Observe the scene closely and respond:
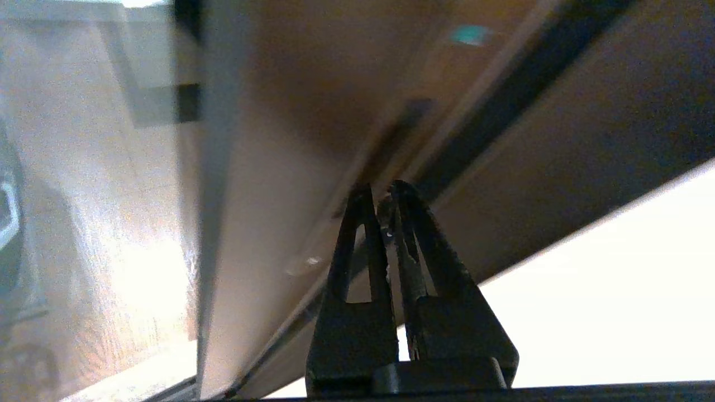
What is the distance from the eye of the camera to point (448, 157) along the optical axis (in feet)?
0.447

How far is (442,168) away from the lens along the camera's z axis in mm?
141

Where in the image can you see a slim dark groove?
(403, 120)
